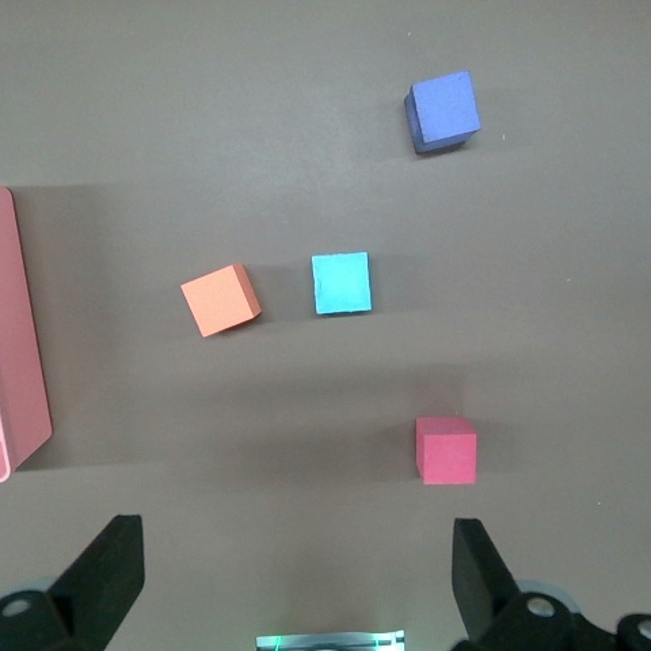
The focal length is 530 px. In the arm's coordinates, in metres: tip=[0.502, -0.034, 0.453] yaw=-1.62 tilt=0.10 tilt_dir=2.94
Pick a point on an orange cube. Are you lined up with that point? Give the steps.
Orange cube: at (223, 301)
Going straight down, the gripper lands at: (331, 310)
Error right in the picture ≈ -0.113 m
Error up in the picture ≈ 0.019 m
Picture right, in the arm's axes = (cos(yaw), sin(yaw)) = (cos(-1.62), sin(-1.62)) = (-0.049, -0.999)
Picture up, in the arm's axes = (-sin(yaw), cos(yaw)) = (0.999, -0.049)
Move = error right × picture right + error up × picture up = -0.113 × (-0.049, -0.999) + 0.019 × (0.999, -0.049) = (0.025, 0.112) m
Target = tip + move = (0.502, -0.034) + (0.025, 0.112) = (0.527, 0.078) m
Length of the move = √(0.025² + 0.112²) = 0.115 m
Lined up (within 0.02 m)? 0.115 ≥ 0.02, so no
